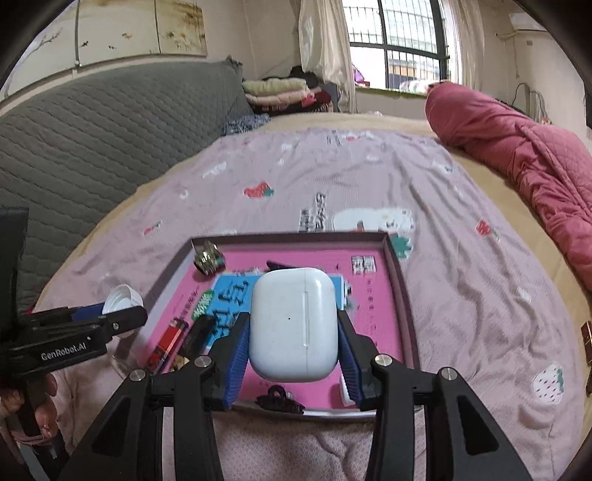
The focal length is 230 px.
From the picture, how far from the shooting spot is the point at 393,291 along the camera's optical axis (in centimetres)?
24.2

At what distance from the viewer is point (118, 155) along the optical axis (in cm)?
56.9

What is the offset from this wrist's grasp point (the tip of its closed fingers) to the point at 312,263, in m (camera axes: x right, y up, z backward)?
(0.023, 0.031, -0.171)

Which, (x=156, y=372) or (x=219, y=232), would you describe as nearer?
(x=156, y=372)

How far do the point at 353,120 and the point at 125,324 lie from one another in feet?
4.723

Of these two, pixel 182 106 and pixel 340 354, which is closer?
pixel 340 354

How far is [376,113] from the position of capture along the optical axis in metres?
1.928

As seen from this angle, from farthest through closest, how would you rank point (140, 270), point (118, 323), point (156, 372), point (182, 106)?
point (182, 106) → point (140, 270) → point (156, 372) → point (118, 323)

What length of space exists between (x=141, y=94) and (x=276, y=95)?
3.800ft

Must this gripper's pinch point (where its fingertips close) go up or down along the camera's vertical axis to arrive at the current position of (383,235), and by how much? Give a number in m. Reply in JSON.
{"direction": "up", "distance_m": 0.067}

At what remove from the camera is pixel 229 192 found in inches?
20.04

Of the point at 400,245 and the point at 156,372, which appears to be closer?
the point at 156,372

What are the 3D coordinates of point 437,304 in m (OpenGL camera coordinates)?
(0.169, -0.054, -0.225)

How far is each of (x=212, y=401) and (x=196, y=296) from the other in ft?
0.791

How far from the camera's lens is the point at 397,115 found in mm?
2115

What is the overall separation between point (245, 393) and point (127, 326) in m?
0.118

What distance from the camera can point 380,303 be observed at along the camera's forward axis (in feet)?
0.766

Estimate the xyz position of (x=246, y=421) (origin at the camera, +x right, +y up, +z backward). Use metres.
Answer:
(-0.043, -0.147, -0.165)

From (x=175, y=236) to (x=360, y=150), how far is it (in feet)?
1.834

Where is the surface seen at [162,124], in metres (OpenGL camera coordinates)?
(-0.581, 0.594, -0.755)

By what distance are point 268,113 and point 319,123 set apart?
683 millimetres

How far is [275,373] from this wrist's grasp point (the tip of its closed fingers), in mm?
41

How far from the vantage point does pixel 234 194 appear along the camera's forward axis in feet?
1.640

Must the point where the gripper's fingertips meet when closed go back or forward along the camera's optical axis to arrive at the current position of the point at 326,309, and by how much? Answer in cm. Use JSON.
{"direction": "back", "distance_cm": 2.7}

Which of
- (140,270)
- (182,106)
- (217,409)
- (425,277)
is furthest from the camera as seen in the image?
(182,106)

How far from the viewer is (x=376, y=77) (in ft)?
7.589

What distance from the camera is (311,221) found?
1.273 feet
